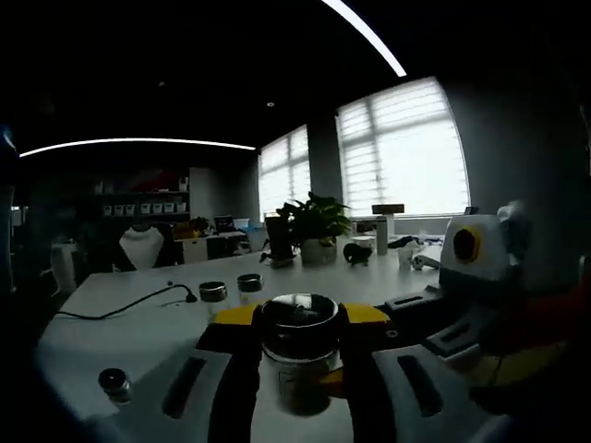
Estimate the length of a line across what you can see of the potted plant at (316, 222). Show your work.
True span ≈ 33.0 cm
Edges: (307, 201), (334, 260)
Apparent span = √((334 − 307)² + (260 − 201)²) = 65 px
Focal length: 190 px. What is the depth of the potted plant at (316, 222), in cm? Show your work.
Distance = focal length × true span ÷ apparent span = 190 × 33.0 ÷ 65 = 96.5 cm
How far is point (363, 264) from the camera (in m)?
0.871
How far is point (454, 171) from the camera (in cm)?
156.4
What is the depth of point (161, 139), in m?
2.592
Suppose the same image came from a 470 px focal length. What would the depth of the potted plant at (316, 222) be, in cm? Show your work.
Distance = focal length × true span ÷ apparent span = 470 × 33.0 ÷ 65 = 238.6 cm
